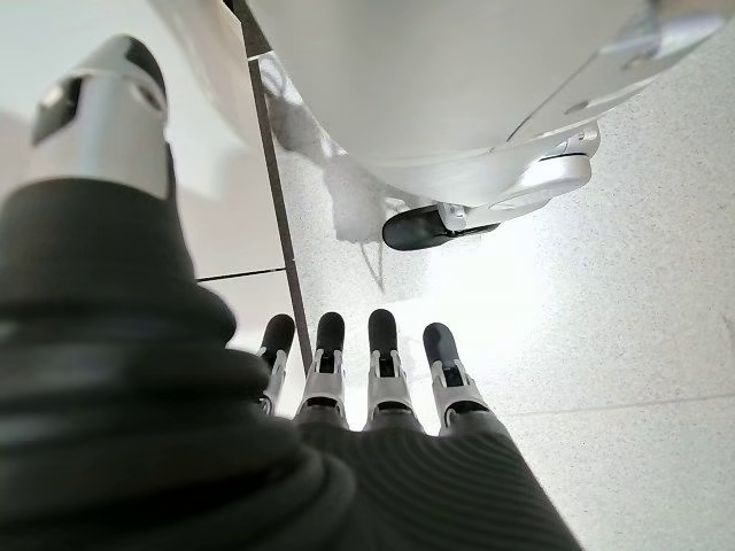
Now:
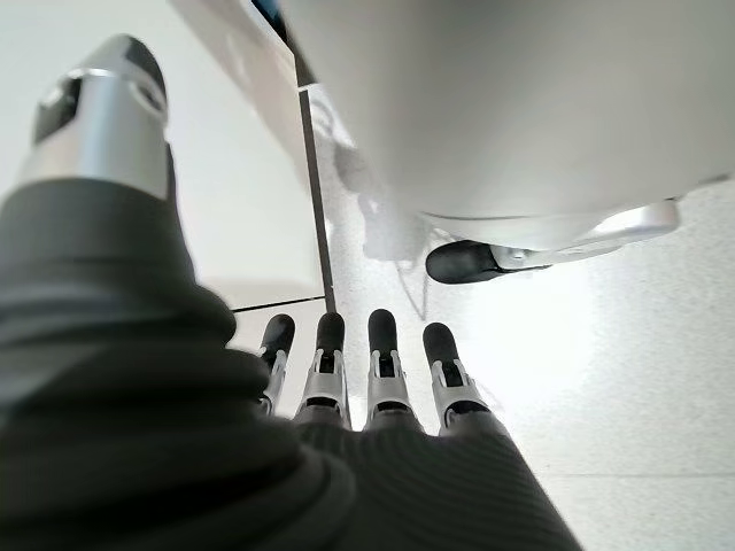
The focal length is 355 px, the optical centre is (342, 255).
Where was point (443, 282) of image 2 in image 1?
[399, 249]
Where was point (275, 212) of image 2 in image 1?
[229, 185]
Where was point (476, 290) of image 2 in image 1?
[430, 256]
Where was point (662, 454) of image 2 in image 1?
[590, 389]
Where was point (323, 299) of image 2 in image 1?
[284, 270]
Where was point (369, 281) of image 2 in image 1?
[329, 252]
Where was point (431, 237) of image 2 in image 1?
[385, 206]
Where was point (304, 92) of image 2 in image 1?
[255, 61]
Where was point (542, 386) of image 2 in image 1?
[488, 338]
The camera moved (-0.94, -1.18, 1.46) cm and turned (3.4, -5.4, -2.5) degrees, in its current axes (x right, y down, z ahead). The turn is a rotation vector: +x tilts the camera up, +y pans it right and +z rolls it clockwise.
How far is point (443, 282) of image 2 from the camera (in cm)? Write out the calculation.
In image 1: (399, 249)
Lens distortion: small
Without the rotation = (399, 249) rotated by (-3.4, 5.4, 2.5) degrees = (434, 273)
Disparity in x = 434 − 443 = -9 px, too small to triangulate
Depth by eye ≈ 56.2 cm
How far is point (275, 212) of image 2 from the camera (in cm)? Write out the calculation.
In image 1: (229, 185)
Lens distortion: small
Without the rotation = (229, 185) rotated by (-3.4, 5.4, 2.5) degrees = (268, 204)
Disparity in y = 204 − 212 = -8 px, too small to triangulate
Depth by eye ≈ 46.1 cm
